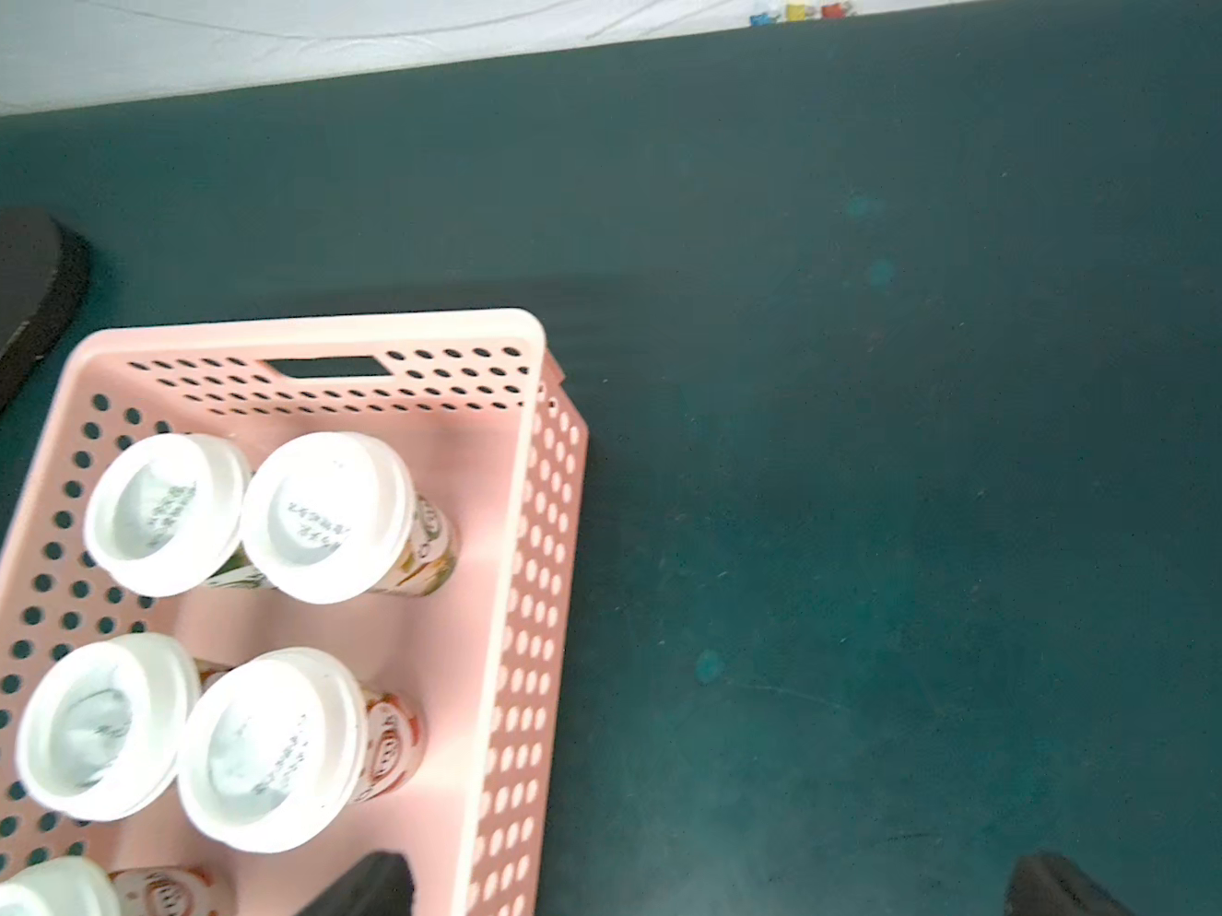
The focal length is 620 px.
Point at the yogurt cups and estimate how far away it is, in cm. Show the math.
Location: (328, 516)
Endpoints: (341, 432), (354, 596)
Size in pixels = √((354 - 341)² + (596 - 432)²) = 165 px
Actual size ≈ 6.8 cm
Depth = focal length × actual size / size in pixels = 620 × 6.8 / 165 = 25.6 cm
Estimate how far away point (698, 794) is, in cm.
29.1
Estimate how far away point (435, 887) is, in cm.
29.9
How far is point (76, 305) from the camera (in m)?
0.443
